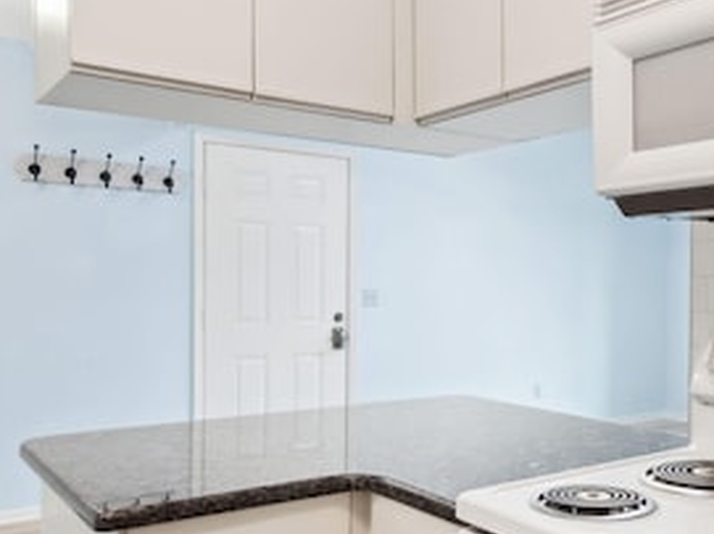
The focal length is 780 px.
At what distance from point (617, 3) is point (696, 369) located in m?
0.70

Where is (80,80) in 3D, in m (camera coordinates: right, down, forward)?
(-0.50, -0.36, 1.69)

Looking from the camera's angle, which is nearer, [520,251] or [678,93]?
[678,93]

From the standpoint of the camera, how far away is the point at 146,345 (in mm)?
4528

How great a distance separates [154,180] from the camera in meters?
4.52

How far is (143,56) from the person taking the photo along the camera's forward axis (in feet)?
5.48

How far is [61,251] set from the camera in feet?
14.6

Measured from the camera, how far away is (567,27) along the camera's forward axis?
4.87 ft

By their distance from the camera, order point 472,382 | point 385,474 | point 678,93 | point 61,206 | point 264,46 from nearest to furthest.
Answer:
point 678,93 < point 385,474 < point 264,46 < point 61,206 < point 472,382

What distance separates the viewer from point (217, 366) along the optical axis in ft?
15.1

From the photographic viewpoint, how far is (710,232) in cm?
151

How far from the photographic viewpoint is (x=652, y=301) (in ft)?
20.2

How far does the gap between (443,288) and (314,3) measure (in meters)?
3.44

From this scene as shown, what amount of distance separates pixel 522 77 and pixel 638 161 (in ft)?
1.51

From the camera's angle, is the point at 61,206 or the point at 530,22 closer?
the point at 530,22

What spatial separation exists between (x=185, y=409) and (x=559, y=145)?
126 inches

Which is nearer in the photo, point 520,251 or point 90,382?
point 90,382

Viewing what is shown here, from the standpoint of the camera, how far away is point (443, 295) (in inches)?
203

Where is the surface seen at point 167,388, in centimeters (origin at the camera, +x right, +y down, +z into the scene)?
(-97, 67, 456)

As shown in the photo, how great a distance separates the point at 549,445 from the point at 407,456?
30 centimetres

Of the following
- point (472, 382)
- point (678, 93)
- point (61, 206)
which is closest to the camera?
point (678, 93)

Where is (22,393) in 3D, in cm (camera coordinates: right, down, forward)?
(-161, 65, 440)

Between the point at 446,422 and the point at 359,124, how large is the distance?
768 mm
